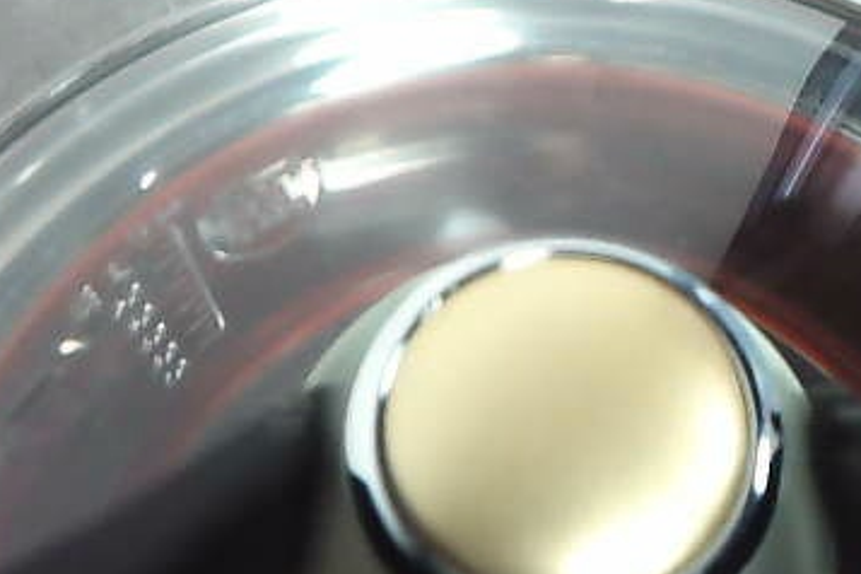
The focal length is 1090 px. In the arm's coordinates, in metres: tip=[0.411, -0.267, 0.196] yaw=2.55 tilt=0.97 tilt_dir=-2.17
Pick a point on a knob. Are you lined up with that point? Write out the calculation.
Knob: pixel (567, 442)
Going straight down, the gripper lands at: (569, 418)
Gap right in the picture ≈ 0.000 m
Gap up in the picture ≈ -0.009 m
Picture right, in the arm's axes = (cos(yaw), sin(yaw)) = (cos(2.55), sin(2.55)) = (-0.830, 0.558)
Picture up, in the arm's axes = (-sin(yaw), cos(yaw)) = (-0.558, -0.830)
Move = gap right × picture right + gap up × picture up = 0.000 × (-0.830, 0.558) + (-0.009) × (-0.558, -0.830) = (0.005, 0.007) m
New position = tip + move = (0.411, -0.267) + (0.005, 0.007) = (0.416, -0.260) m
Length of the move = √(0.005² + 0.007²) = 0.009 m
Lined up (within 0.02 m)? 0.009 < 0.02, so yes
